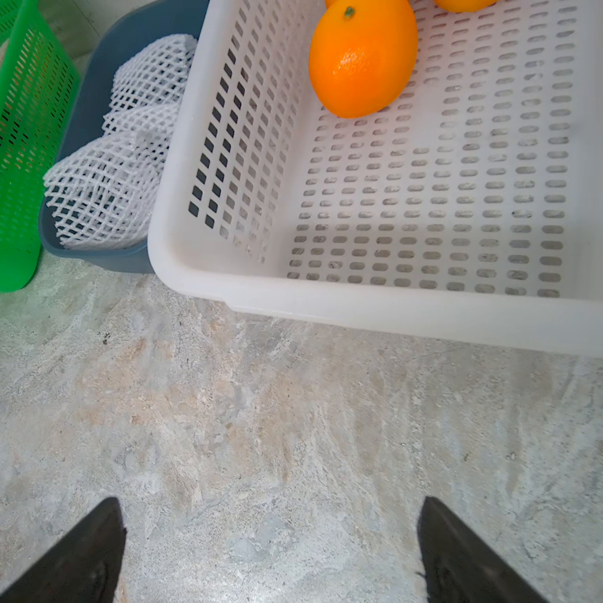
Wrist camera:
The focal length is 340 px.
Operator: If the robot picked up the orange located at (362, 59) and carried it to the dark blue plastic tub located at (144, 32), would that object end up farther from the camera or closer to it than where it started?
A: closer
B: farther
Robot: B
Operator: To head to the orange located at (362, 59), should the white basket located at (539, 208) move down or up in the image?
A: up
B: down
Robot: A
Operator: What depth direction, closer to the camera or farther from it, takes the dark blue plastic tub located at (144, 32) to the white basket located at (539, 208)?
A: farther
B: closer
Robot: B
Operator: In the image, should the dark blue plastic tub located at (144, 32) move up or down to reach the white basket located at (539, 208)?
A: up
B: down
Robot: B
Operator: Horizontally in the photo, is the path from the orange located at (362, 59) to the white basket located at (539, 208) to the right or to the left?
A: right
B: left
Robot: A
